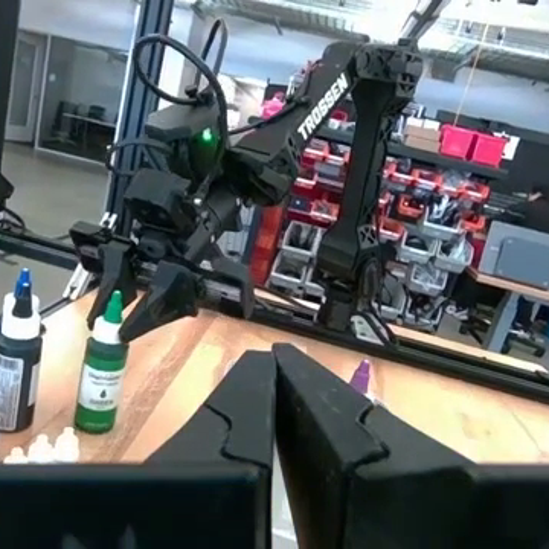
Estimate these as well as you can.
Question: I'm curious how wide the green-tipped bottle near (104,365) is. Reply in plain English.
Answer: I'd estimate 32 millimetres.

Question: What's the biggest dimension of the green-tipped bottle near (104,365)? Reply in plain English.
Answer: Approximately 119 millimetres.

